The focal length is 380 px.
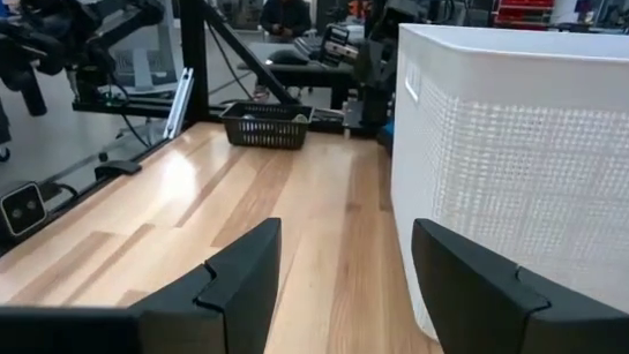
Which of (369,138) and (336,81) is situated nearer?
(369,138)

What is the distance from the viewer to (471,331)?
75 mm

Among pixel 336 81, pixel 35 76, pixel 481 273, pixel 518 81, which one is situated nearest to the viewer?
pixel 481 273

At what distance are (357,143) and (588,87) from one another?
520mm

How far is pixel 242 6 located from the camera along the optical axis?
13.269 ft

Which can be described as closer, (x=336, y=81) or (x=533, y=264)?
(x=533, y=264)

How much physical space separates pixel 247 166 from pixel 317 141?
17.4 cm

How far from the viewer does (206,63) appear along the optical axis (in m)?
0.734

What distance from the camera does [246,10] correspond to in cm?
406.5

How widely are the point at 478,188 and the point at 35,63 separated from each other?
0.744 metres

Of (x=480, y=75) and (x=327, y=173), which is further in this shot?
(x=327, y=173)

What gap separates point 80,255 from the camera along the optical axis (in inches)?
14.32

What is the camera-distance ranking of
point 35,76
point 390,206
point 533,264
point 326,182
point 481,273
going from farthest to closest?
point 35,76 → point 326,182 → point 390,206 → point 533,264 → point 481,273

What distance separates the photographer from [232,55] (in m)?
0.728

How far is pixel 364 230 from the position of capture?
43.4 cm

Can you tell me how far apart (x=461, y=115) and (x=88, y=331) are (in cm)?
20.6

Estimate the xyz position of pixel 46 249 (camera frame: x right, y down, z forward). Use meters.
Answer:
(-0.268, 0.073, 0.370)

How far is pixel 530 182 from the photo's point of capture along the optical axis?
0.706 feet

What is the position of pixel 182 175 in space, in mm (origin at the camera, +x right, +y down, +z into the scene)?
(-191, -2, 540)

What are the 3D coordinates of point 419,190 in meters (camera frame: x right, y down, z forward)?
(0.083, 0.011, 0.295)

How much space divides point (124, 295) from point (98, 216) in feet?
0.493

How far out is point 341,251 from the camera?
1.294ft

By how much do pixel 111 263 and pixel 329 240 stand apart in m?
0.218
